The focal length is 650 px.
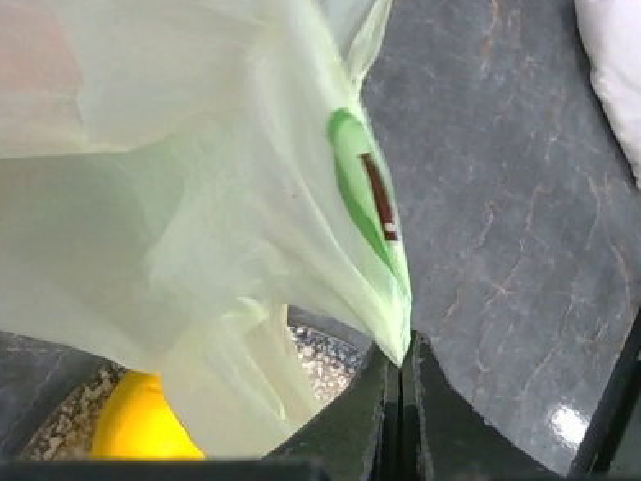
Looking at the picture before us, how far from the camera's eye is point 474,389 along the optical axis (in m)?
0.477

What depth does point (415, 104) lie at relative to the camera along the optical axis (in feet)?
1.714

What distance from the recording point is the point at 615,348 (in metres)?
0.552

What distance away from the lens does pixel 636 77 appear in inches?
24.15

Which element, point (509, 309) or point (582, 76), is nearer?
point (509, 309)

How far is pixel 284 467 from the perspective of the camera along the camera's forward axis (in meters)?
0.034

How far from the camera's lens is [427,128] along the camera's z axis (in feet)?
1.710

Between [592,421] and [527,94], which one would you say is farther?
[527,94]

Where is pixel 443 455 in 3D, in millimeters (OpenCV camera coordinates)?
(15, 26, 76)

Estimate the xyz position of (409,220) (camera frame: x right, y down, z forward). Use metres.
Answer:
(0.069, -0.015, 0.491)

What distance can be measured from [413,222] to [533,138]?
0.166 meters

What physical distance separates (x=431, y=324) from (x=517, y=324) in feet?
0.281

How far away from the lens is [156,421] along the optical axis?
0.311m

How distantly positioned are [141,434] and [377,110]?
0.995 feet

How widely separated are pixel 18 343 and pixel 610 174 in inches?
20.58

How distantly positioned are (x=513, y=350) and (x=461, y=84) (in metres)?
0.231

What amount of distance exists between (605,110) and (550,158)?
10.1 cm

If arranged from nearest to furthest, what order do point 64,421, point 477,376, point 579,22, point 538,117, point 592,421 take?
point 64,421 < point 477,376 < point 592,421 < point 538,117 < point 579,22

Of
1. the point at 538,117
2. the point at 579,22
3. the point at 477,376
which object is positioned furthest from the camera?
the point at 579,22

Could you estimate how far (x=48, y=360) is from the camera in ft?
1.204

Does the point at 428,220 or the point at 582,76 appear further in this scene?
the point at 582,76

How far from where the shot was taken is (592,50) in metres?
0.617

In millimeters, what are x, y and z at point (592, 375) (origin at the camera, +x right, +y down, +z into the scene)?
(237, 118, 532)
